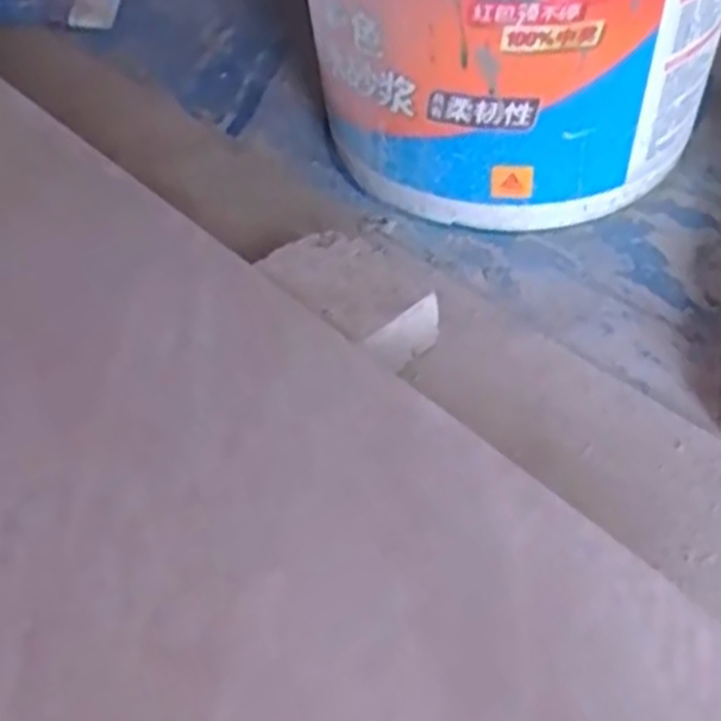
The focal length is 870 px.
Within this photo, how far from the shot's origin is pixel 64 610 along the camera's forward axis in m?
0.379

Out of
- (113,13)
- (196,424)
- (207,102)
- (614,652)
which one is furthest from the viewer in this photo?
(113,13)

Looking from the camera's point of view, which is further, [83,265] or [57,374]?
[83,265]

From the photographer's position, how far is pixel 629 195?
23.88 inches

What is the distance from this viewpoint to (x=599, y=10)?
1.560ft

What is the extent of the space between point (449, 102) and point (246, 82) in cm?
27.6

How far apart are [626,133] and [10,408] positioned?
402 mm

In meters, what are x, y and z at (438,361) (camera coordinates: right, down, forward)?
(0.047, 0.000, 0.528)

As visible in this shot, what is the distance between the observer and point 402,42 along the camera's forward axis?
51.9 cm

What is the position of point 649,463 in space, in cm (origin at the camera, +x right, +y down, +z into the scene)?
(15.6, 5.6, 46.7)

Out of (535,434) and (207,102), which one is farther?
(207,102)

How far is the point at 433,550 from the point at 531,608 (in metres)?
0.048

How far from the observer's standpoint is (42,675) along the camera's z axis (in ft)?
1.185

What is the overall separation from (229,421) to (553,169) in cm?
27.7

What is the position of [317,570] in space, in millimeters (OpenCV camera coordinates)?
(-18, 90, 378)

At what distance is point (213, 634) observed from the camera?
36.5 centimetres

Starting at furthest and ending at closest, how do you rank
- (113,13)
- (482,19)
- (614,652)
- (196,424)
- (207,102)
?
1. (113,13)
2. (207,102)
3. (482,19)
4. (196,424)
5. (614,652)

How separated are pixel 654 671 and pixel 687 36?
0.372 metres

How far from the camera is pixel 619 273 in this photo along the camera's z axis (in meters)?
0.565

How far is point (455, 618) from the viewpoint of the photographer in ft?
1.176

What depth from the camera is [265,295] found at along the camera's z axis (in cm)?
49.9

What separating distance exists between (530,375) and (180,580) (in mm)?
240
